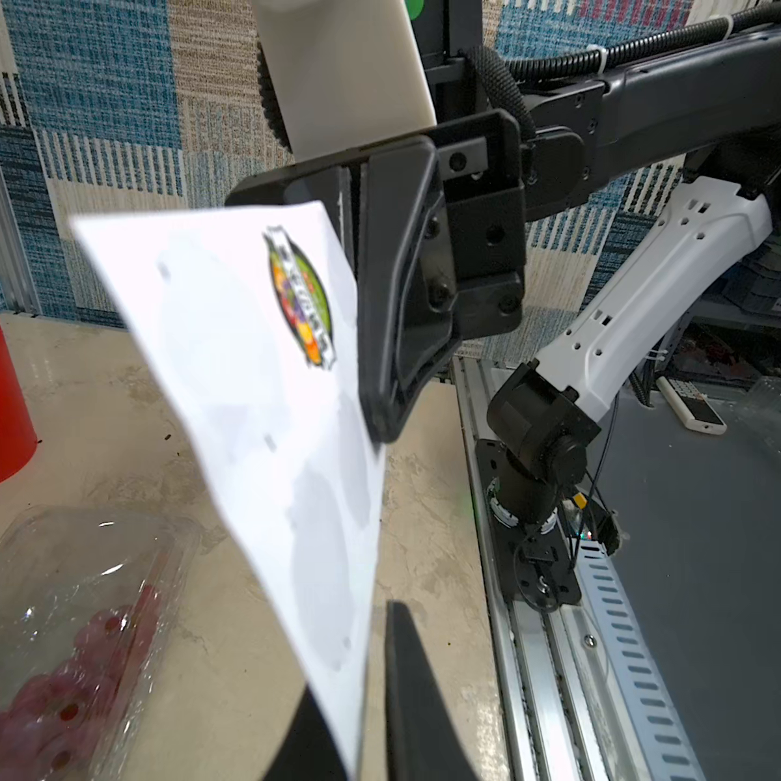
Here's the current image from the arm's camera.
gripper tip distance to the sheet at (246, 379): 7 cm
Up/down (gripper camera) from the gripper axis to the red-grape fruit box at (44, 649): Down
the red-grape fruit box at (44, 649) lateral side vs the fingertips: Left
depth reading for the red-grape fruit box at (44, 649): 31 cm
